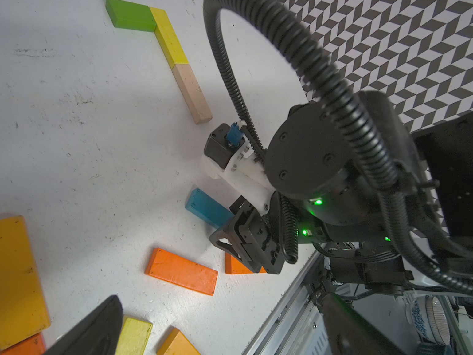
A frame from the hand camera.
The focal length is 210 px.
**Could a parallel gripper set to 0.9 inches close around the green block at (129, 14)? (yes/no)**
no

**Along the viewing direction, how far away is the orange plank at (168, 267)? Use a full sentence.**
From where the picture was taken, the orange plank at (168, 267) is about 9.4 inches away.

**between the green block at (129, 14) and the yellow block at (2, 245) which is further from camera
Use a full sentence.**
Of the green block at (129, 14) and the yellow block at (2, 245), the one sitting further away is the green block.

